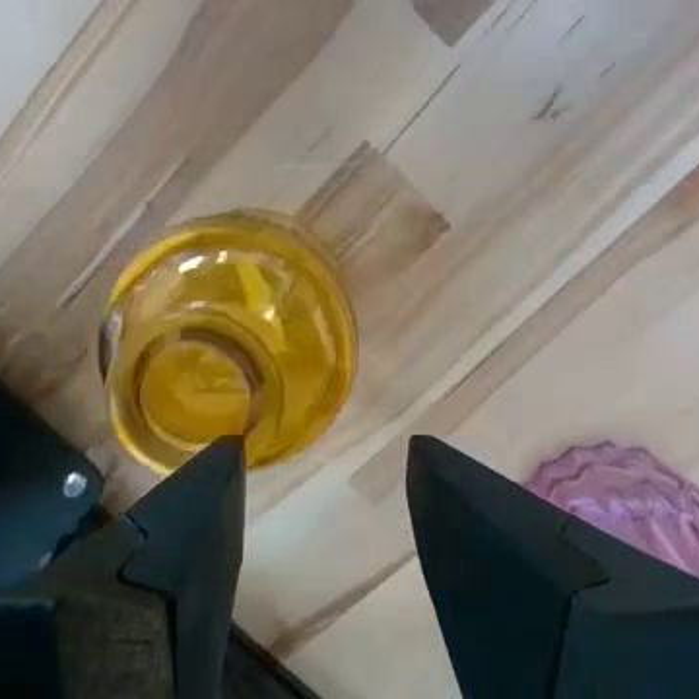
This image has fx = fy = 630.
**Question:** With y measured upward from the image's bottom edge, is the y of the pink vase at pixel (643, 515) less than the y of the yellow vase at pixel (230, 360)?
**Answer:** Yes

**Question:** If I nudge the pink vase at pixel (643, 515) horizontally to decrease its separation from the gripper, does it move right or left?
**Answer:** Left

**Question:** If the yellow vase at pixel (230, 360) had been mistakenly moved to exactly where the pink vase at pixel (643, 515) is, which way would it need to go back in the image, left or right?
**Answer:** Left

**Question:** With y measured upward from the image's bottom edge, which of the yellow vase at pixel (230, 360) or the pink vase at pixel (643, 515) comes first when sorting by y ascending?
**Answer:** The pink vase

